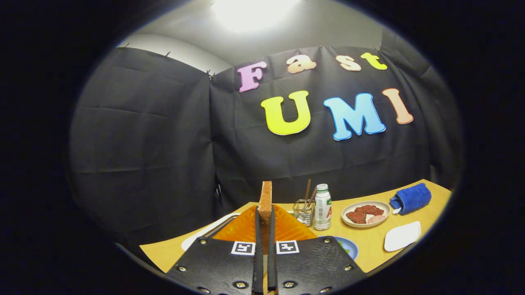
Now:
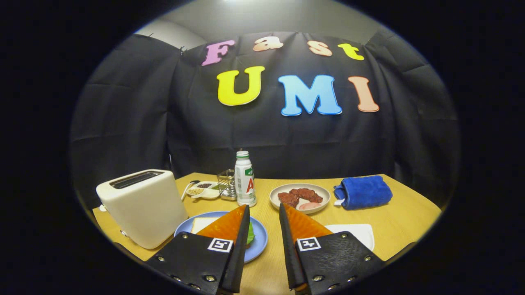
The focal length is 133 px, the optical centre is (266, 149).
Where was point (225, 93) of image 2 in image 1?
[275, 122]
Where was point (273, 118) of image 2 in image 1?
[326, 144]
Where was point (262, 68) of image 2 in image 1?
[306, 92]
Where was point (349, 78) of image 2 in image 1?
[383, 92]
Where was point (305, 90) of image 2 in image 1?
[350, 112]
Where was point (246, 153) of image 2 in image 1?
[325, 187]
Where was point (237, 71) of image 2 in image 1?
[281, 97]
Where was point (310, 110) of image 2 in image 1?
[359, 132]
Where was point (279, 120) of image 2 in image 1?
[333, 145]
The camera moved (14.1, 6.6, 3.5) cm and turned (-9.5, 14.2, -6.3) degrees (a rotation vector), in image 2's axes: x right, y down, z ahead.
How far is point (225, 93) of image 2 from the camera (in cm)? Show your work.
Same point in image 1: (275, 122)
Lens distortion: too large to triangulate
Depth ≈ 71.1 cm
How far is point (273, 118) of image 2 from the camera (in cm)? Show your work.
Same point in image 1: (326, 144)
Lens distortion: too large to triangulate
Depth ≈ 68.6 cm
